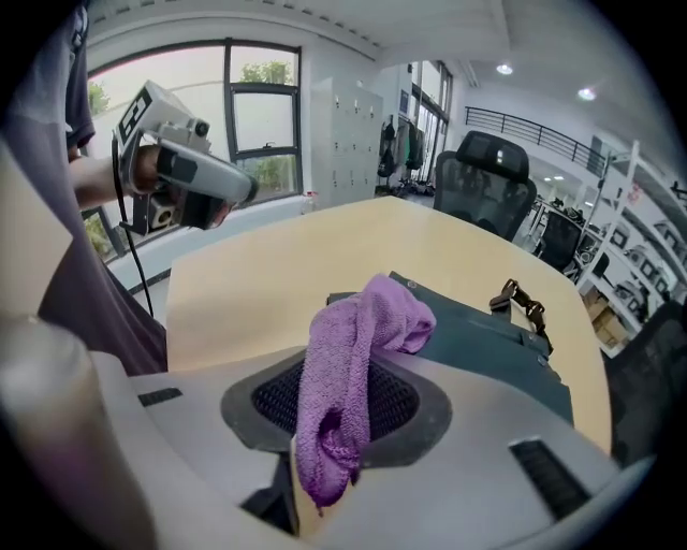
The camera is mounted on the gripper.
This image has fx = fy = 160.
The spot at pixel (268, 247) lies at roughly 36.3cm from the camera.
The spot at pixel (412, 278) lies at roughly 30.0cm from the camera.
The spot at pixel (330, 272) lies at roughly 30.3cm from the camera.
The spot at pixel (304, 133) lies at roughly 172.0cm from the camera.
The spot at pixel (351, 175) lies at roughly 193.1cm from the camera.
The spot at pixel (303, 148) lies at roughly 186.3cm from the camera.
